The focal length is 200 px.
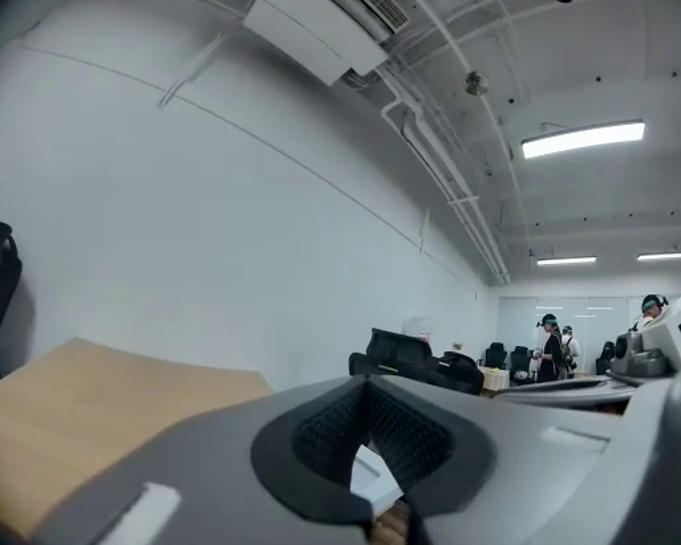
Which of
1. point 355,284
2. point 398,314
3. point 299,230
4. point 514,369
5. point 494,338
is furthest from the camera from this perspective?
point 494,338

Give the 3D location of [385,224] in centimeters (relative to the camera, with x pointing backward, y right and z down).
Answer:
(-181.8, 41.6, -45.3)

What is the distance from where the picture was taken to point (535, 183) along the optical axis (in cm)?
213.1

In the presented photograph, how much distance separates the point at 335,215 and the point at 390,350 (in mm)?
1037

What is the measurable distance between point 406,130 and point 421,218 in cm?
107.1

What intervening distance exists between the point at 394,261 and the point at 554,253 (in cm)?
452.9

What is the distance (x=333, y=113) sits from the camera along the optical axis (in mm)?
1486

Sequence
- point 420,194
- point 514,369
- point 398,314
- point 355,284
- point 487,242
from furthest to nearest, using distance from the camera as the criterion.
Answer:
1. point 514,369
2. point 487,242
3. point 420,194
4. point 398,314
5. point 355,284

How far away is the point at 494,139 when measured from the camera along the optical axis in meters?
1.878

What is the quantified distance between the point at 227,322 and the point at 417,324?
5.100 feet

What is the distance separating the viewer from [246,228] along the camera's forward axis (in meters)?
1.091

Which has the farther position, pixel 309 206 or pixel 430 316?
pixel 430 316

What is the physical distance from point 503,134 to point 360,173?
1940 millimetres

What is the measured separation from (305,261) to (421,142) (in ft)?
4.717

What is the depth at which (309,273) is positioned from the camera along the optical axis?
4.359 feet

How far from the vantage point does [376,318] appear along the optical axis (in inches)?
66.19

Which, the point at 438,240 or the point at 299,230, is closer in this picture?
the point at 299,230

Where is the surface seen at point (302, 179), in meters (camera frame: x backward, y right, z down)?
(-1.309, -0.271, -0.630)

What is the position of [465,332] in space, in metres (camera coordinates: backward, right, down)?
(-3.029, 2.188, 1.064)

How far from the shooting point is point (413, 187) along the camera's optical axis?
7.086 ft

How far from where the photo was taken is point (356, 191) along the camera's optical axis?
5.276ft

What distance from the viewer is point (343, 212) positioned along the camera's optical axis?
1514 mm

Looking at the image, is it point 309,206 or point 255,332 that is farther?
point 309,206
